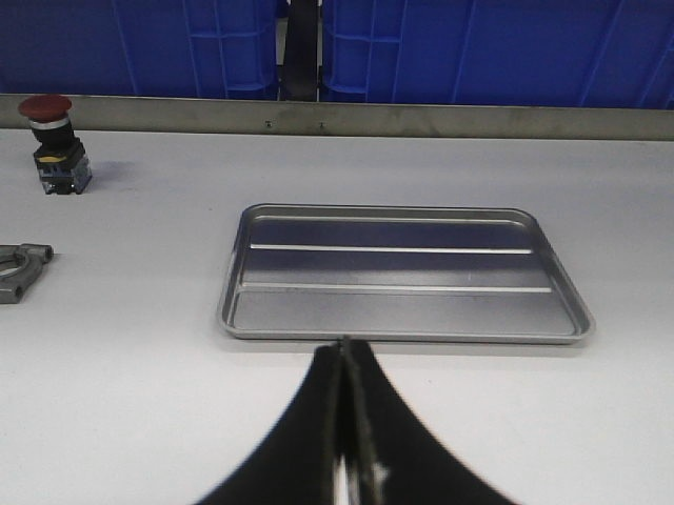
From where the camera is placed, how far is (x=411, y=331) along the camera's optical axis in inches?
12.86

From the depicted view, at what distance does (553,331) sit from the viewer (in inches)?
13.02

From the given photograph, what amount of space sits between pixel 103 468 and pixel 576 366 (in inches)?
10.41

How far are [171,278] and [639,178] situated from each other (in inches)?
17.46

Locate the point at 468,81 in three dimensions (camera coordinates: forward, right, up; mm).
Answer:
(541, 139, 165)

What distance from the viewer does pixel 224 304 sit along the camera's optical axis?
33.7 centimetres

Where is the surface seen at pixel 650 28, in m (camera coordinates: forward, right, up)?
(0.504, 0.306, 0.205)

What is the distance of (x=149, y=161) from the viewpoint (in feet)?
1.659

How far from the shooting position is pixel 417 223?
429 mm

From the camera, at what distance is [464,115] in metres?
0.557

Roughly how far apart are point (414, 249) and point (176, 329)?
0.183 m

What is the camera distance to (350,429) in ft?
0.295

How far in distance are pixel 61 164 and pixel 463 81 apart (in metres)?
0.389

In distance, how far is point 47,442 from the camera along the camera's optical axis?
0.855 feet

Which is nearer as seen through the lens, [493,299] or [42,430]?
[42,430]

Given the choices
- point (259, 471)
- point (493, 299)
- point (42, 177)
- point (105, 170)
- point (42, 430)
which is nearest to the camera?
point (259, 471)

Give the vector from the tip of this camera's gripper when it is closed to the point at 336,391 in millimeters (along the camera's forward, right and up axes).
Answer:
(-26, -3, 6)

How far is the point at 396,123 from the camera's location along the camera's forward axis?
1.842 feet

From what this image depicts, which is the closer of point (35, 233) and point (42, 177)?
point (35, 233)

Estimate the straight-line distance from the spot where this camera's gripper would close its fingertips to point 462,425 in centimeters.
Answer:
18.5

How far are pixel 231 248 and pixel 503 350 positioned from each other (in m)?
0.208

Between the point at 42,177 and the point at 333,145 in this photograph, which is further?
the point at 333,145

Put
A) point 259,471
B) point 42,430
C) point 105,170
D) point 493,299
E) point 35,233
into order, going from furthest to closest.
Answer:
point 105,170 → point 35,233 → point 493,299 → point 42,430 → point 259,471

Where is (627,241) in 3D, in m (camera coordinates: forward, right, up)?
(0.420, 0.236, -0.001)

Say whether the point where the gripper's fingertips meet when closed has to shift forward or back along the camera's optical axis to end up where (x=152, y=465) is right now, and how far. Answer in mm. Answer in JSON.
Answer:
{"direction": "forward", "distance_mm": 136}

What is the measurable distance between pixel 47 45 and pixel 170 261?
0.958ft

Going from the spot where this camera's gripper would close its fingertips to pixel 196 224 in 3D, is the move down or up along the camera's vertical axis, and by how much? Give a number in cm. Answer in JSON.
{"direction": "up", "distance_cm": 4.5}
